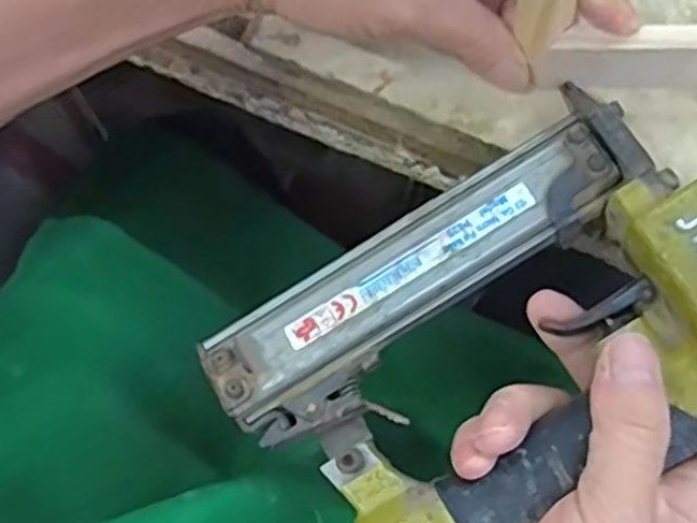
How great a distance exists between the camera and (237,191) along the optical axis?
18.43 inches

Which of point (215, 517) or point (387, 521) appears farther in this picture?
point (215, 517)

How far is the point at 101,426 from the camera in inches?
14.58

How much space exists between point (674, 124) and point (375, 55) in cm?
12.0

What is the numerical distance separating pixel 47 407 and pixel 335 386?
17.4 cm

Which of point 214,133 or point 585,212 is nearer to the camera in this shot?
point 585,212

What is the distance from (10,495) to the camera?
356mm

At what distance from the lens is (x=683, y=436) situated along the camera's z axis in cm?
22.4

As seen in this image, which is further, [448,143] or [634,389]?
[448,143]

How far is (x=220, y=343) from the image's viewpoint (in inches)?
11.01

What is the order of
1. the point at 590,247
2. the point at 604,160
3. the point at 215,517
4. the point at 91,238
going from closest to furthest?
the point at 604,160 → the point at 215,517 → the point at 590,247 → the point at 91,238

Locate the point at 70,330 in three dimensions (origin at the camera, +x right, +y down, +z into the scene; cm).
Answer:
(-13.8, 3.5, 40.2)

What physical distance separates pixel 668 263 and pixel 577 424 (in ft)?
0.194

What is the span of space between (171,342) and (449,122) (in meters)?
0.188

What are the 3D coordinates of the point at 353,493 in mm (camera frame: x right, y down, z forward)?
(2, 76, 249)

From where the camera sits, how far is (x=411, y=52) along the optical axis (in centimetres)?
30.5

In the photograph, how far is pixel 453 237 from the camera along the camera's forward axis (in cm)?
26.8

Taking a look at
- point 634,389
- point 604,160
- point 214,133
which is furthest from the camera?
point 214,133

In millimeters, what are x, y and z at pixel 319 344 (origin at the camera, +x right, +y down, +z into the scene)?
(-10, 29, 270)

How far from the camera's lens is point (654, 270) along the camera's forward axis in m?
0.238

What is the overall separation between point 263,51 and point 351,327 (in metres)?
0.122

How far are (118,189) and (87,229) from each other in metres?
0.032

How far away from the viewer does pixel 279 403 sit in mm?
275
